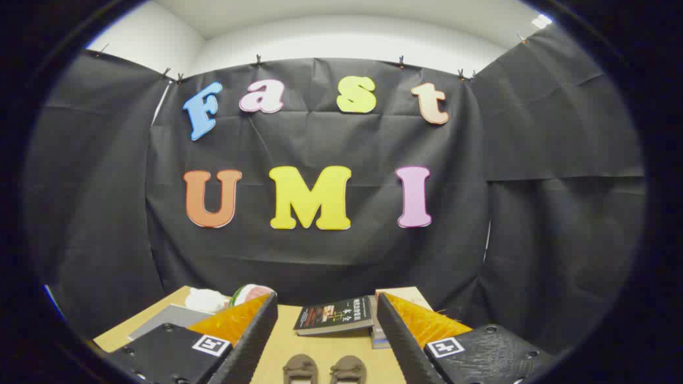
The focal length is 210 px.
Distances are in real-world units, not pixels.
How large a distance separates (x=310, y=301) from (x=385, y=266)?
392 millimetres

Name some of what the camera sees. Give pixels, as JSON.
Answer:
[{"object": "wooden table", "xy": [279, 381]}]

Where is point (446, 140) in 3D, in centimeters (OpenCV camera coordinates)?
(52.4, -30.3, 92.9)

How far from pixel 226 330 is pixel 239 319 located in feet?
0.053

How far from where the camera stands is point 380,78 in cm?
100.6

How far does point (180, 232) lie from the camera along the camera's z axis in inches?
32.97

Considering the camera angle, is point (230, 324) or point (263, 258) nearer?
point (230, 324)

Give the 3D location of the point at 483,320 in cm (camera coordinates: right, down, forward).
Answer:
(73.9, 74.2, 67.6)

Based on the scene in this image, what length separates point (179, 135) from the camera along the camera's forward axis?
0.903m

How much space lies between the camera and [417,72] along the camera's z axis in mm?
1029

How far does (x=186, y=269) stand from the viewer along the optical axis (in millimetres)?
819

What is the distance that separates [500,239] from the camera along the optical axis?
77.3 cm

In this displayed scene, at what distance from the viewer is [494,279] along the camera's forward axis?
0.731 meters

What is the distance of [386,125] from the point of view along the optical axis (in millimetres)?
954

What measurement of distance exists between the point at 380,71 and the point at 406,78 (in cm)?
16.3

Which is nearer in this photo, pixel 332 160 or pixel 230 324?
pixel 230 324

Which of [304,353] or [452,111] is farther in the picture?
[452,111]

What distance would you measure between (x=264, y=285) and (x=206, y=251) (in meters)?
0.348
